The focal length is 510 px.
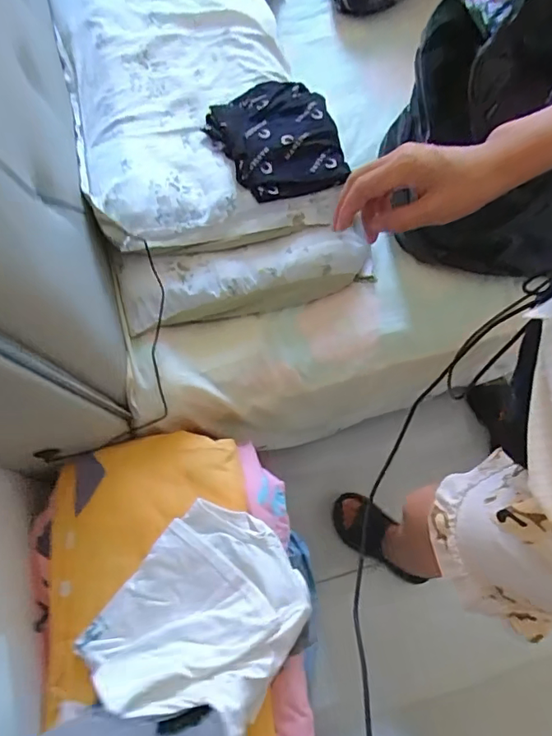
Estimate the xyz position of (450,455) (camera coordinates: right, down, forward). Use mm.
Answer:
(495, 251, 1477)

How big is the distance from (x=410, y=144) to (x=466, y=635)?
1128 mm

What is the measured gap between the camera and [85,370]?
0.638 metres

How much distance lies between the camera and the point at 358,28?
42.88 inches

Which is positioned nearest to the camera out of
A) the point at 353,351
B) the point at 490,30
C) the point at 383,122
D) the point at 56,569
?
the point at 490,30

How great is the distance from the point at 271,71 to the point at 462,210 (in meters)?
0.668

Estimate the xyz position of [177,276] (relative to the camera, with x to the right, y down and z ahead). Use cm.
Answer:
(-15.1, -13.9, 76.9)

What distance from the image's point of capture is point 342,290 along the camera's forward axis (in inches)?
33.78

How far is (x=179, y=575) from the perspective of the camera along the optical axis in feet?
2.302

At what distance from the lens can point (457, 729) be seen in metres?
1.031

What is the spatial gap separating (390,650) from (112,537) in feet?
2.521

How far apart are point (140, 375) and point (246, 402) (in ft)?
0.574

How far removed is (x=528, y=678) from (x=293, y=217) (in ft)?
3.407

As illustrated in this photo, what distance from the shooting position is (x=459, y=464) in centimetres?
147.5

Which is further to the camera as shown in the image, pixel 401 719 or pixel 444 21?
pixel 401 719

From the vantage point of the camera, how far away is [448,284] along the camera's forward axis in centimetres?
86.9

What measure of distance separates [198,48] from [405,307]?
588 mm

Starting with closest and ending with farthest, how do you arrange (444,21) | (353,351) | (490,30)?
1. (490,30)
2. (444,21)
3. (353,351)

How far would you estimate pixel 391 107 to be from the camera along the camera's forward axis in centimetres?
102.1

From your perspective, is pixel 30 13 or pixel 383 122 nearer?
pixel 30 13

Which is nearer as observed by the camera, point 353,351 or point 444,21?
point 444,21

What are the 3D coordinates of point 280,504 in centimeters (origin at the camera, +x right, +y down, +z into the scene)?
(0.7, 20.4, 76.4)

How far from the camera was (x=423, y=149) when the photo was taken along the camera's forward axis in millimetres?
405
